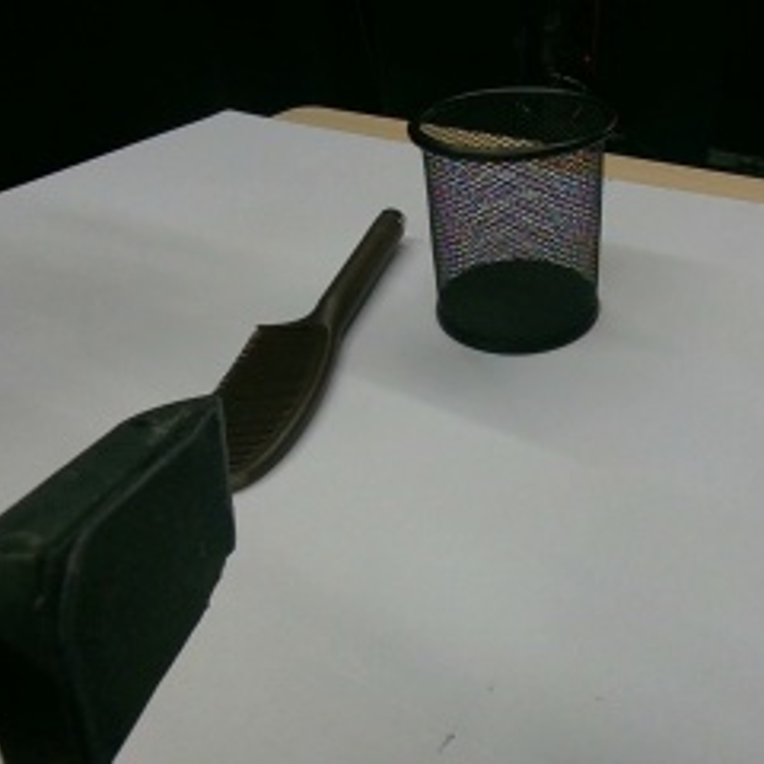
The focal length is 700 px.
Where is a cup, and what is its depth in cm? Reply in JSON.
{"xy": [533, 253], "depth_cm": 29.7}
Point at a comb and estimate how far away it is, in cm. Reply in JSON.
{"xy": [272, 386], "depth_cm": 30.7}
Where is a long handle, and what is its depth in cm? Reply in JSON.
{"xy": [361, 272], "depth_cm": 37.1}
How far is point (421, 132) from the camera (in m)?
0.293
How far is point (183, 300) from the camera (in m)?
0.386
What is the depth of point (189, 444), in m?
0.076
